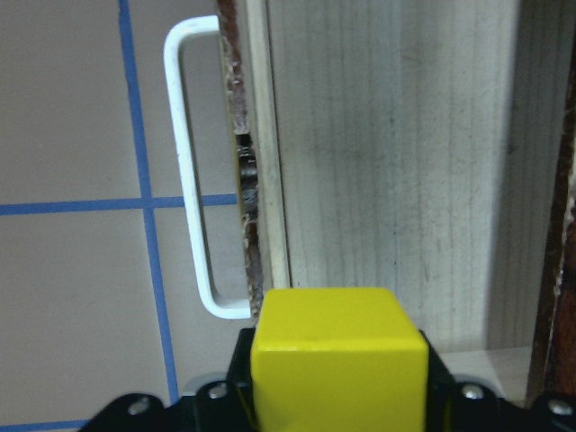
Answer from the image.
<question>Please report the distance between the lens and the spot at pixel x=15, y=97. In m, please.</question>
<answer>0.357 meters.</answer>
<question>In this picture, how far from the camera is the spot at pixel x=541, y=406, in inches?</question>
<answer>4.0 inches.</answer>
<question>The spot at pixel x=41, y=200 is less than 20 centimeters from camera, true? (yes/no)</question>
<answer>No.</answer>
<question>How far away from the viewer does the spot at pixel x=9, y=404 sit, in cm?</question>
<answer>43.4 centimeters.</answer>
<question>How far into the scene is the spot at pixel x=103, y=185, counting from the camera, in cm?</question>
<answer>38.1 centimeters.</answer>
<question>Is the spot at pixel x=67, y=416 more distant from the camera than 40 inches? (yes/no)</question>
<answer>No.</answer>
